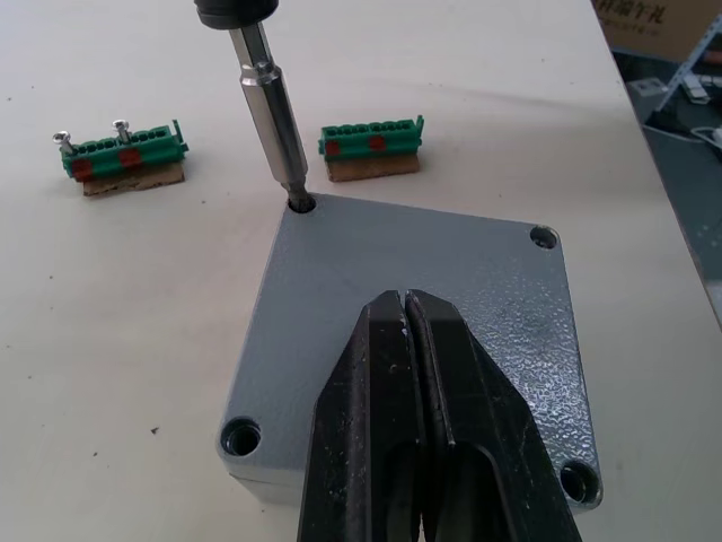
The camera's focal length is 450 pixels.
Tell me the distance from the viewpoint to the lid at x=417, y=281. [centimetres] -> 10.9 cm or so.
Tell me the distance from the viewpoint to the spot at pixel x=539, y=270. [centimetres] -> Roughly 11.5 cm.
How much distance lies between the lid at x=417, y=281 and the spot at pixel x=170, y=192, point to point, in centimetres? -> They're about 13.3 cm apart.
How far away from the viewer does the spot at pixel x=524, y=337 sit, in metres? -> Roughly 0.103 m.
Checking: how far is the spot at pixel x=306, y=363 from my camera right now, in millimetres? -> Looks like 95 mm.
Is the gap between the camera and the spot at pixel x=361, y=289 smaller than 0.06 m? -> no
